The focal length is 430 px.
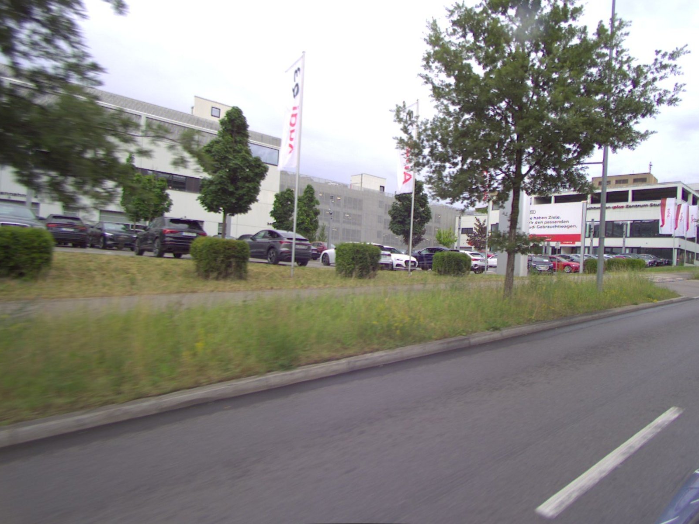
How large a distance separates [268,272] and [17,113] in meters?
11.4

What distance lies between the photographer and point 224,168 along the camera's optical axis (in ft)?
63.1

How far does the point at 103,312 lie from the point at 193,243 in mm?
8136

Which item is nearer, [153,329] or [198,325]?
[153,329]

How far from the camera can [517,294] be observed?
1200 centimetres

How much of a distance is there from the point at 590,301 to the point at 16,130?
518 inches

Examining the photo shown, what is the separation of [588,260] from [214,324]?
111ft

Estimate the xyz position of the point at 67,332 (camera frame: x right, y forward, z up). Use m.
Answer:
(-3.60, 5.64, -0.86)

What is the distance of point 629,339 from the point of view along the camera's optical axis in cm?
804

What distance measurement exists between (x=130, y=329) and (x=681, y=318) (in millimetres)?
12611

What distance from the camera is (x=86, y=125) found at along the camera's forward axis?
508cm

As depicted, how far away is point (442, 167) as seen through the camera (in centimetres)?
1208

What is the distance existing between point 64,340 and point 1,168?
6.95 ft

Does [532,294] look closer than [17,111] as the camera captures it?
No

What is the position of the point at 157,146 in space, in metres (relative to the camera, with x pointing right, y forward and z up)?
(-2.35, 5.36, 1.37)

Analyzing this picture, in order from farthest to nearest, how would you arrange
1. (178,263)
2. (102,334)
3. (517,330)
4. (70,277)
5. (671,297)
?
(671,297) → (178,263) → (70,277) → (517,330) → (102,334)

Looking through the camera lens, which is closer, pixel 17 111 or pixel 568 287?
pixel 17 111

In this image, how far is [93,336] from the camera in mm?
5450

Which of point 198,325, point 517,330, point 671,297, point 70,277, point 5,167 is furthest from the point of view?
point 671,297

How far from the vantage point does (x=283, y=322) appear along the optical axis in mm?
6768

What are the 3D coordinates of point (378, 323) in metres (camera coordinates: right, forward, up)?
(0.51, 7.67, -1.05)

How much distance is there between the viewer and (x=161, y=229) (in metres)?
16.3

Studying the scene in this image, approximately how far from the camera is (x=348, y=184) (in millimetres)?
75622
